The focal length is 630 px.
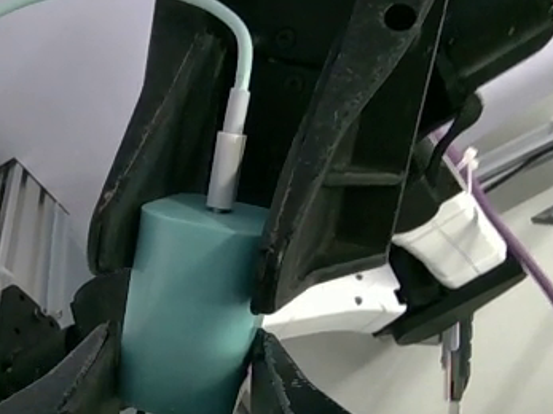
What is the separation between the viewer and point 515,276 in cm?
51.5

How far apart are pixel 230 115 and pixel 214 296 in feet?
0.13

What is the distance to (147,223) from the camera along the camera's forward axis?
119 millimetres

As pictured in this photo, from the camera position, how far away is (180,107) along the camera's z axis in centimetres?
14.0

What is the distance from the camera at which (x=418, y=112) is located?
175 millimetres

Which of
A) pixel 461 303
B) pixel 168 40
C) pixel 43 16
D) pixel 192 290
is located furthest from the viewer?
pixel 43 16

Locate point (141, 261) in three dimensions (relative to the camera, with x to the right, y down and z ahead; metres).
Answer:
(-0.027, 0.011, 0.120)

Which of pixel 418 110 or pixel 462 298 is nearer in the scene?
pixel 418 110

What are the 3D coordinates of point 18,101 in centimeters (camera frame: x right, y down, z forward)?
(-26.1, -10.8, 62.0)

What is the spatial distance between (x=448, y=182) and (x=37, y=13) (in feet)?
1.39

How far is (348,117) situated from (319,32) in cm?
5.5

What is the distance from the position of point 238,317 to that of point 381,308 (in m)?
0.40

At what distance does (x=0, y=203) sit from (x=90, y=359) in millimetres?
555

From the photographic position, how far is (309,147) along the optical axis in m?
0.13

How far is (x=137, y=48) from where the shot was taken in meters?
0.63

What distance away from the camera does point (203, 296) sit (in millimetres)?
118

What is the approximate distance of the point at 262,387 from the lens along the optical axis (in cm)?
11.5

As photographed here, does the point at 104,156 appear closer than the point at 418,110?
No

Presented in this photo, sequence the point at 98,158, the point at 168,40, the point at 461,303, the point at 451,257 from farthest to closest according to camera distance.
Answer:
the point at 98,158
the point at 461,303
the point at 451,257
the point at 168,40

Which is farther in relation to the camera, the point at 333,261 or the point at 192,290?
the point at 333,261

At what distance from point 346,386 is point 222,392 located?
1084 mm

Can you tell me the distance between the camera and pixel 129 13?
23.83 inches

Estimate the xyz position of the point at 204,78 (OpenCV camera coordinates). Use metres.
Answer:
(-0.017, -0.030, 0.151)
